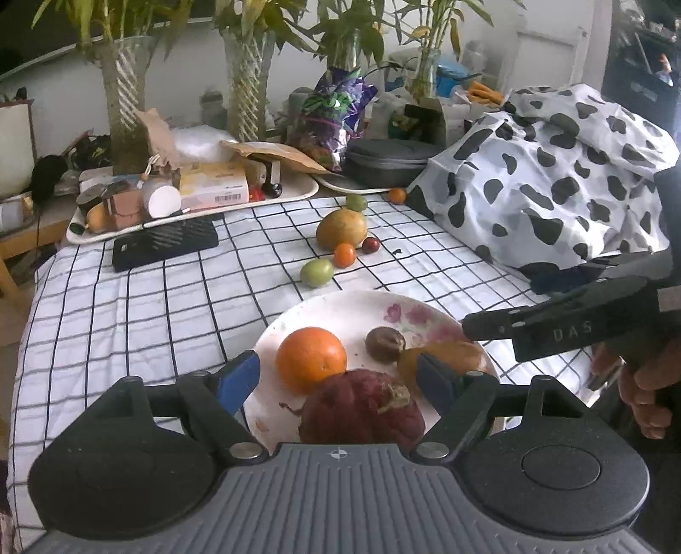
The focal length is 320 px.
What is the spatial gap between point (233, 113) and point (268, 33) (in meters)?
0.166

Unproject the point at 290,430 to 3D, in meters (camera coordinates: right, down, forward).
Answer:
(-0.033, 0.102, 0.201)

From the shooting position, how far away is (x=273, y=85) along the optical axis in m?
0.912

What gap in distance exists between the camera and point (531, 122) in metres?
0.551

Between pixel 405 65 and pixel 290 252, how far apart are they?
1.056m

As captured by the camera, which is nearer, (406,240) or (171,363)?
(171,363)

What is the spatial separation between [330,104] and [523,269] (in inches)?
16.51

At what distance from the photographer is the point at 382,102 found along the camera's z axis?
674mm

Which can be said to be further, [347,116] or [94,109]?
[94,109]

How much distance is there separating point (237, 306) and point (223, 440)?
257mm

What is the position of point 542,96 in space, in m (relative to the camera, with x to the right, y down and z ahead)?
(0.502, -0.460, 0.554)

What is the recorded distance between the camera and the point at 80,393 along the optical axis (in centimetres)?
19.5

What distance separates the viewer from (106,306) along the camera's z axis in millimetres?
278

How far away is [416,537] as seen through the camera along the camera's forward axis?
0.037 meters

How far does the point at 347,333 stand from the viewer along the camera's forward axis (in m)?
0.286

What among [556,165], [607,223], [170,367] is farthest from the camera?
[556,165]

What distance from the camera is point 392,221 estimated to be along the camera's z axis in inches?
19.06

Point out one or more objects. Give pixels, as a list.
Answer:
- red fruit (362, 409)
